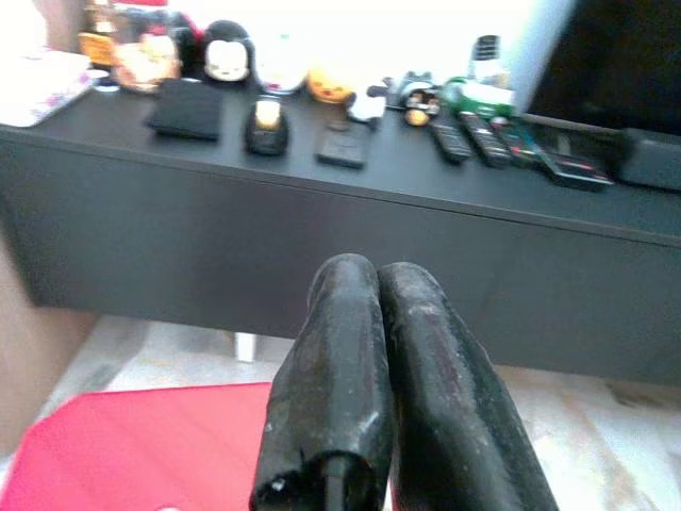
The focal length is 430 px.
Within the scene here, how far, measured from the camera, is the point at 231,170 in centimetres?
56.3

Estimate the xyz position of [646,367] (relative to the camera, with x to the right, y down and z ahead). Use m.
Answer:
(0.615, 0.231, 0.856)

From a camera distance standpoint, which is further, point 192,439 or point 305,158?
point 305,158

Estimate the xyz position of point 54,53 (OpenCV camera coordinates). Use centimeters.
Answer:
(-43.9, -30.6, 65.6)

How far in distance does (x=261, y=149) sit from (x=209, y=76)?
11.10 inches

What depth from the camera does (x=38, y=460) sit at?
1.169 ft

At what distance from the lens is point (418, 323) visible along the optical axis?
2.67 inches

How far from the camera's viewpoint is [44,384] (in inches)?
33.80

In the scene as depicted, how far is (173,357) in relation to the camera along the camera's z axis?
38.21 inches

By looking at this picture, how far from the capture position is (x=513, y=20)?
84.1cm

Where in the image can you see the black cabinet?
(320, 214)

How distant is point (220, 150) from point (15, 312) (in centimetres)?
51.7

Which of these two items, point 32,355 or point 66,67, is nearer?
point 66,67

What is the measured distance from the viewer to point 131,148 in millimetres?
553

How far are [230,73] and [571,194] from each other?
634mm

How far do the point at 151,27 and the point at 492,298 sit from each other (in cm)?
73.4

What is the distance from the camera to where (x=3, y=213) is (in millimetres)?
593

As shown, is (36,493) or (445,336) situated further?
(36,493)
